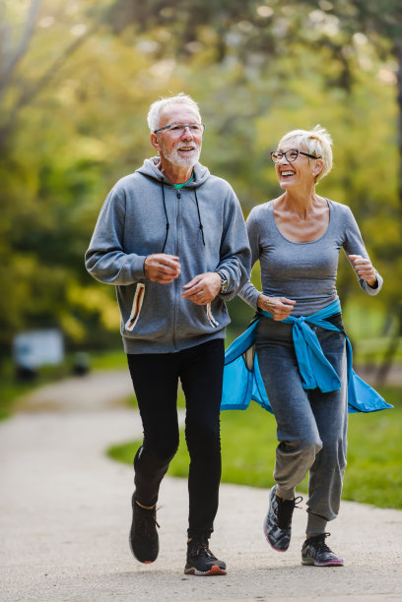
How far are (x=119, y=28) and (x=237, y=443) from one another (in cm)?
723

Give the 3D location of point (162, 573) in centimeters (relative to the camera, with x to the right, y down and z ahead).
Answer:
(-19, 134, 894)

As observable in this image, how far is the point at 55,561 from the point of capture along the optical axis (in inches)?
406

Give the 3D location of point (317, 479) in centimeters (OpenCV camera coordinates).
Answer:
(58, 89, 915)

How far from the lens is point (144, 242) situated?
8.75 metres

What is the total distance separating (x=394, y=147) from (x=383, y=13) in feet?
55.3

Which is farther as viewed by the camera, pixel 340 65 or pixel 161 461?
pixel 340 65

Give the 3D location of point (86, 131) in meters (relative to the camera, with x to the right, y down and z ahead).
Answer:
(-2.88, -4.26, 45.86)

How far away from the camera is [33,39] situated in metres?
38.2

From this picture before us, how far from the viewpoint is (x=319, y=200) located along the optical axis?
9.53 m

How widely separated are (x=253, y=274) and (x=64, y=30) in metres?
8.17

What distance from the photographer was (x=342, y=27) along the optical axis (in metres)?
24.4

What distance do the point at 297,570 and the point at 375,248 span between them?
33.2 m

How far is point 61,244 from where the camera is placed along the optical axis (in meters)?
53.1

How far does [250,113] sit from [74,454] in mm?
25122

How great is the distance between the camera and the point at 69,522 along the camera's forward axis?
1422cm

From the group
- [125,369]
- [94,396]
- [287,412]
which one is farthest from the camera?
[125,369]

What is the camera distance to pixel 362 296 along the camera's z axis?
149 ft

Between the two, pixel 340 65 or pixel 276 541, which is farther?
pixel 340 65

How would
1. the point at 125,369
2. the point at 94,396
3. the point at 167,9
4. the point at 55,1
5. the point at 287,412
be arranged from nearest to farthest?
the point at 287,412 → the point at 167,9 → the point at 55,1 → the point at 94,396 → the point at 125,369

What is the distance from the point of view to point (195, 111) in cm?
888

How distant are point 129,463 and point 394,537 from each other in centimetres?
1406

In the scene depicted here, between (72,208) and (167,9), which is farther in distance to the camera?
(72,208)
